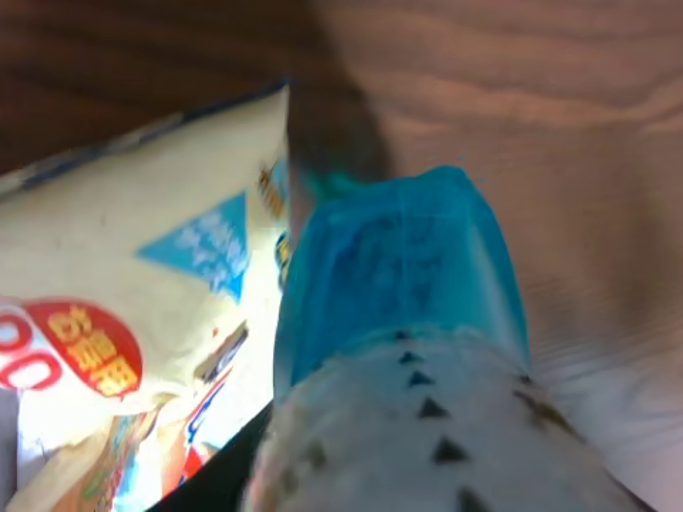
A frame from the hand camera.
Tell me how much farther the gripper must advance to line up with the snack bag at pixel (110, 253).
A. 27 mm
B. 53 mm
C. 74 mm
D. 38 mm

A

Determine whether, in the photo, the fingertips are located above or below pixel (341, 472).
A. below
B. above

B

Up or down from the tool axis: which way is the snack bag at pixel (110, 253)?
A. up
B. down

A

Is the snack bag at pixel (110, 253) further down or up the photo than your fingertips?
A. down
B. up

B

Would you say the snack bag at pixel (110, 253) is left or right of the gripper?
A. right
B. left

B

